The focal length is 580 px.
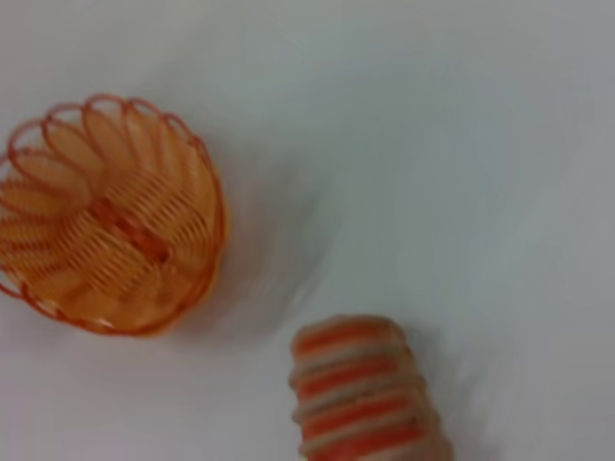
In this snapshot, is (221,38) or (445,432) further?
(221,38)

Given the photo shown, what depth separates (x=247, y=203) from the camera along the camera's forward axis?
1.162 feet

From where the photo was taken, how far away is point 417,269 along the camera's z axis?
0.30 meters

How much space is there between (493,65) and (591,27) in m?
0.06

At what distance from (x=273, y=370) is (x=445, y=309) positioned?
0.09 meters

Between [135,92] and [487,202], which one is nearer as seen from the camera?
[487,202]

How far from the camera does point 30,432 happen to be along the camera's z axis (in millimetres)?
328

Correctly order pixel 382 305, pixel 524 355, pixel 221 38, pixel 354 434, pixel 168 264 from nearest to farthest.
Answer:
pixel 354 434
pixel 524 355
pixel 382 305
pixel 168 264
pixel 221 38

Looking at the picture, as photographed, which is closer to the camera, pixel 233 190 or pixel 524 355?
pixel 524 355

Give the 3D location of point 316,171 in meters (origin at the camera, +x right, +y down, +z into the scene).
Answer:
(0.002, -0.037, 0.349)

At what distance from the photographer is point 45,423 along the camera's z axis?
32.8 centimetres

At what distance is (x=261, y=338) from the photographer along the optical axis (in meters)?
0.31

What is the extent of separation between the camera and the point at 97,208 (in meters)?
0.37

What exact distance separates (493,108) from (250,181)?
5.87 inches

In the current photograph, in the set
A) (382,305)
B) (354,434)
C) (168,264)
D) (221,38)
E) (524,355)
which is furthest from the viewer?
(221,38)

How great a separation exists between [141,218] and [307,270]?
111 mm

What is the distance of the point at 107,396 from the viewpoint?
324 millimetres

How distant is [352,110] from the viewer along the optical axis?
0.36 metres

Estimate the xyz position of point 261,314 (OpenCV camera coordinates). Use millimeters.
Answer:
(-28, 45, 317)

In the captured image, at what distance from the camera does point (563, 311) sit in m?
0.27

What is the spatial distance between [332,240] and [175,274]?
3.56 inches

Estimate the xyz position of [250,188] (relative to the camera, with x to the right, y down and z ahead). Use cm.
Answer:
(-3.9, -2.7, 35.9)

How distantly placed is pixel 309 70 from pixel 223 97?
0.06 meters
